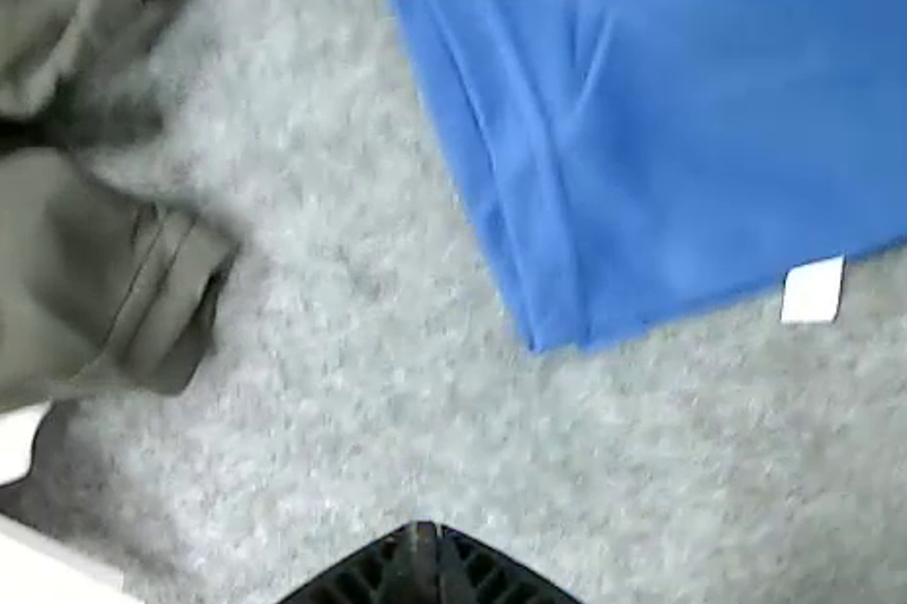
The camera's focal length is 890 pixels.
- breadth of the small white tag (mm): 15
- the dark shirt depth from viewpoint (mm): 209
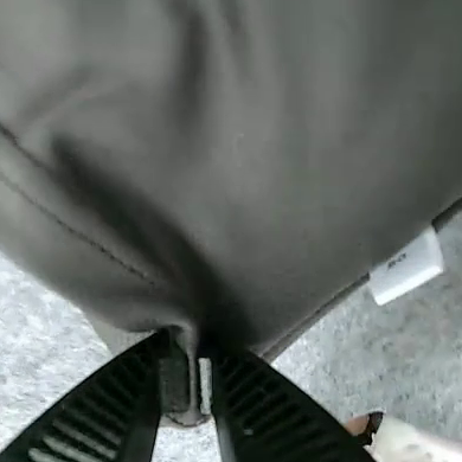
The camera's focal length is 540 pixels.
- breadth of the white label (mm): 13
- the olive shirt depth from viewpoint (mm): 151
